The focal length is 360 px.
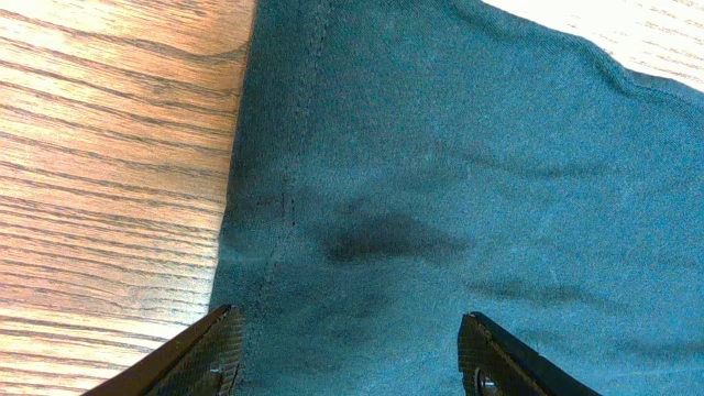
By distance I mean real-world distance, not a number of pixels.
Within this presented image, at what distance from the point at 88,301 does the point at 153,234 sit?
36 millimetres

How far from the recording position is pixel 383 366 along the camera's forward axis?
0.149 m

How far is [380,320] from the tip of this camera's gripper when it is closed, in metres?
0.051

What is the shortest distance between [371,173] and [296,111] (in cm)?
3.3

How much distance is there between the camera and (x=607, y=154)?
13.7 centimetres

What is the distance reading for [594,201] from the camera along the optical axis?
0.464 ft

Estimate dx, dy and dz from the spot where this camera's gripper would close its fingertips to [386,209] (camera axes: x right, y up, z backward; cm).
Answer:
(1.3, 3.0, -3.6)

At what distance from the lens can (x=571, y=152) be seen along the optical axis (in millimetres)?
135

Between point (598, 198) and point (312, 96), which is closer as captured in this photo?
point (312, 96)

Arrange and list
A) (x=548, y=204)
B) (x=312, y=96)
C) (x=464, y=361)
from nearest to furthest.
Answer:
1. (x=464, y=361)
2. (x=312, y=96)
3. (x=548, y=204)

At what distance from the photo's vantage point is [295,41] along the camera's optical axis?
0.372 ft

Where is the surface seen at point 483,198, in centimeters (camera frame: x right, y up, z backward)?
(4.9, 0.0, -13.5)

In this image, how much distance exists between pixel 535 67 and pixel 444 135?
3.9 cm

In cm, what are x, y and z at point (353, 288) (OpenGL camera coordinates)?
(0.0, -3.5, -13.8)

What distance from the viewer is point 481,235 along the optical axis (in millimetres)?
139

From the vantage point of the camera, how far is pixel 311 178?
0.410ft

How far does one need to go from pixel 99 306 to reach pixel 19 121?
2.62 inches

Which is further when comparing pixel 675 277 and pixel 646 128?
pixel 675 277

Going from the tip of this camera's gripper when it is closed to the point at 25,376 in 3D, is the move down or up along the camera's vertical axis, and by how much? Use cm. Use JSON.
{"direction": "down", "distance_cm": 3.2}

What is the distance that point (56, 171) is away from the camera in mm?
115

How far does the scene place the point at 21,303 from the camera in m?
0.124

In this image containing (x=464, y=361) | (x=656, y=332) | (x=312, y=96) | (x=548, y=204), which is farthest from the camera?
(x=656, y=332)

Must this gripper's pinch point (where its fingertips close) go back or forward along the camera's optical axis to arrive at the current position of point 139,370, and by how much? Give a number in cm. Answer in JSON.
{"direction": "back", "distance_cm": 3.5}

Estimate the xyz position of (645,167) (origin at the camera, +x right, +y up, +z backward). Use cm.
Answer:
(11.6, 1.2, -14.0)

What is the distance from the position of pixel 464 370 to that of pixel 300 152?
82 mm

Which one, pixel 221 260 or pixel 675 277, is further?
pixel 675 277
